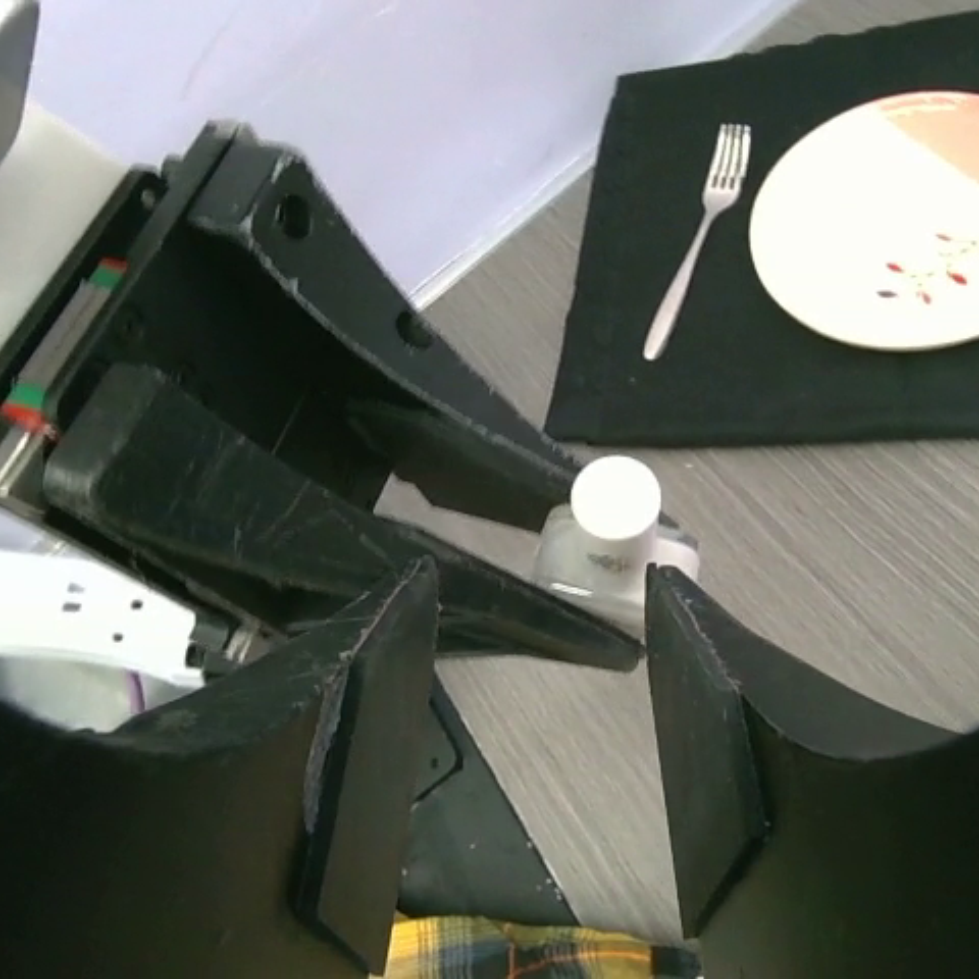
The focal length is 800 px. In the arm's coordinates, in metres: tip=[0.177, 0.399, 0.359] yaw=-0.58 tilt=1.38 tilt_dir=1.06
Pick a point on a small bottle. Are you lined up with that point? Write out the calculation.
Small bottle: pixel (598, 545)
Going straight down, the gripper lands at: (571, 619)
Gap right in the image ~ 0.015 m
Gap up in the image ~ 0.003 m
Image right, in the arm's axes = (cos(yaw), sin(yaw)) = (cos(-0.58), sin(-0.58)) = (0.836, -0.548)
Image up, in the arm's axes = (-sin(yaw), cos(yaw)) = (0.548, 0.836)
Move = gap right * image right + gap up * image up = 0.015 * (0.836, -0.548) + 0.003 * (0.548, 0.836) = (0.014, -0.006) m
Target = tip + move = (0.177, 0.399) + (0.014, -0.006) = (0.191, 0.393) m
Distance to move = sqrt(0.014**2 + (-0.006)**2) = 0.015 m
Lined up (within 0.02 m)? 0.015 < 0.02, so yes
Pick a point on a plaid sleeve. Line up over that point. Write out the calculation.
Plaid sleeve: pixel (431, 947)
Going straight down, the gripper lands at: (571, 619)
Gap right in the image ~ -0.169 m
Gap up in the image ~ -0.070 m
Image right, in the arm's axes = (cos(yaw), sin(yaw)) = (cos(-0.58), sin(-0.58)) = (0.836, -0.548)
Image up, in the arm's axes = (-sin(yaw), cos(yaw)) = (0.548, 0.836)
Move = gap right * image right + gap up * image up = -0.169 * (0.836, -0.548) + (-0.070) * (0.548, 0.836) = (-0.180, 0.034) m
Target = tip + move = (0.177, 0.399) + (-0.180, 0.034) = (-0.003, 0.433) m
Distance to move = sqrt((-0.180)**2 + 0.034**2) = 0.183 m
Already lined up (within 0.02 m)? 0.183 >= 0.02, so no
